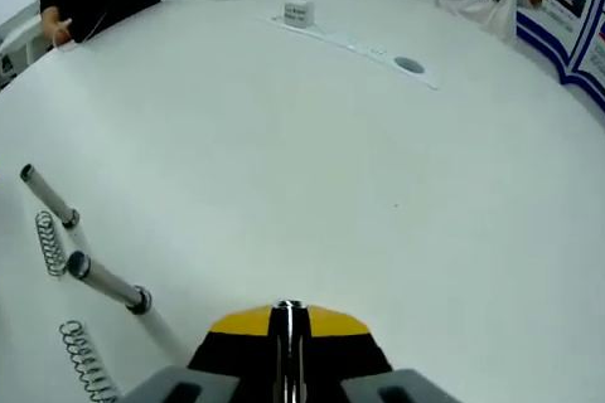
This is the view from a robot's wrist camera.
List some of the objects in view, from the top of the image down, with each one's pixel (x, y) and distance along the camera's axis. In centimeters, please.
- white power strip: [407, 66], 29.1 cm
- metal rod: [81, 266], 7.5 cm

